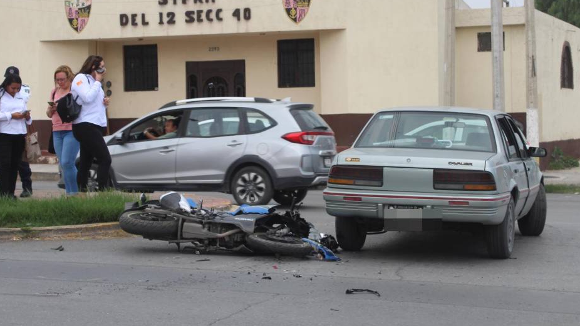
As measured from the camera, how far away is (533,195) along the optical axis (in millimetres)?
9935

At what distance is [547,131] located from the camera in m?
24.5

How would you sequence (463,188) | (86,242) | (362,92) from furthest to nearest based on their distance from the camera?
(362,92) → (86,242) → (463,188)

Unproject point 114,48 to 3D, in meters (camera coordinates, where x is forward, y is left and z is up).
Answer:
(27.24, 5.64, 3.68)

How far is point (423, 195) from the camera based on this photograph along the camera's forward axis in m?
8.00

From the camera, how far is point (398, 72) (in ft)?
76.5

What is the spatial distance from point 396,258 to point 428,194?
1.04m

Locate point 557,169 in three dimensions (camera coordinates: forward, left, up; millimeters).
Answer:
(24271, -7619, -179)

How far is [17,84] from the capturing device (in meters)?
11.5

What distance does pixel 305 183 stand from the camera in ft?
41.7

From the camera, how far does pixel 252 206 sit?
8.73 metres

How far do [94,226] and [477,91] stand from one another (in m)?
16.3

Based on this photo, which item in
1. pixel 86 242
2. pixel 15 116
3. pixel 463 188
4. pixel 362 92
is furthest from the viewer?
pixel 362 92

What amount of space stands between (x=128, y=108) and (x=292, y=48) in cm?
574

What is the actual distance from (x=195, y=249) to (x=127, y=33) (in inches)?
703

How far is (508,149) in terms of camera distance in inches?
354

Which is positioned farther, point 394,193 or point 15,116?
point 15,116

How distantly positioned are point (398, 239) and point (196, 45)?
17.7 meters

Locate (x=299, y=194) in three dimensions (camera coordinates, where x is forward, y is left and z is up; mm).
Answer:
(13762, -147, -508)

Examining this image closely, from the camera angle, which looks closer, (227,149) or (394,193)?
(394,193)

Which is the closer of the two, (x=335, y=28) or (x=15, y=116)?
(x=15, y=116)

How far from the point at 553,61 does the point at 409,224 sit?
62.2 feet

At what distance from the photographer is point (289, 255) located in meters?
8.42
